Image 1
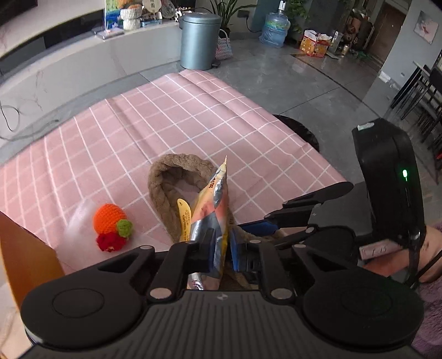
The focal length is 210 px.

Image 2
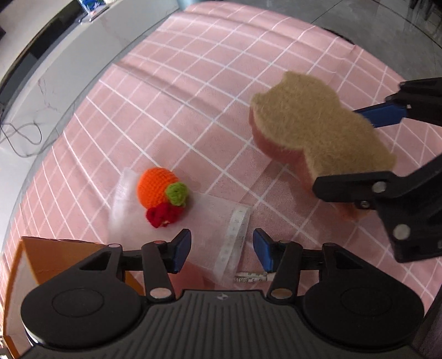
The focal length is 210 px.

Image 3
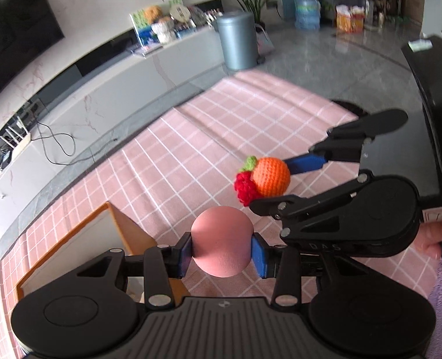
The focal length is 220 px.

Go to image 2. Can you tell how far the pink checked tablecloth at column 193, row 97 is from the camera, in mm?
~229mm
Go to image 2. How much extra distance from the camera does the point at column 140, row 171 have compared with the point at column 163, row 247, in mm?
~116mm
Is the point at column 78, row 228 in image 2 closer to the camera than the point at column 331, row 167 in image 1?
yes
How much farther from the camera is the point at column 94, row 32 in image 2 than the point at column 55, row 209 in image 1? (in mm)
509mm
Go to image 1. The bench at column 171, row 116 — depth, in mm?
~356mm
